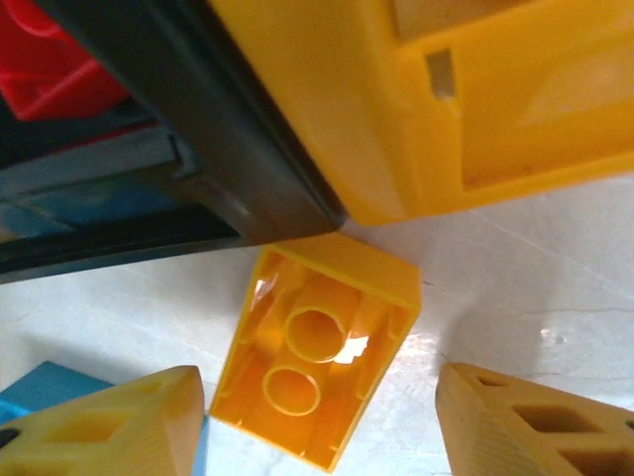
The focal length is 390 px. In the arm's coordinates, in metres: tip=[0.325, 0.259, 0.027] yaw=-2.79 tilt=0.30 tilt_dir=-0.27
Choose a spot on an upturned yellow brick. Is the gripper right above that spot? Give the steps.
Upturned yellow brick: at (318, 348)
Spot straight below the gripper: (318, 386)
Offset right in the picture ≈ 0.001 m
Offset up in the picture ≈ 0.015 m
Picture right, in the arm's axes = (cos(yaw), sin(yaw)) = (cos(-2.79), sin(-2.79)) = (-0.939, -0.344)
Picture up, in the arm's axes = (-sin(yaw), cos(yaw)) = (0.344, -0.939)
Move = offset right × picture right + offset up × picture up = 0.001 × (-0.939, -0.344) + 0.015 × (0.344, -0.939) = (0.004, -0.014) m
Goal = tip + move = (0.325, 0.259) + (0.004, -0.014) = (0.329, 0.245) m
Length of the move = √(0.004² + (-0.014)²) = 0.015 m
Lined up (within 0.02 m)? 0.015 < 0.02, so yes
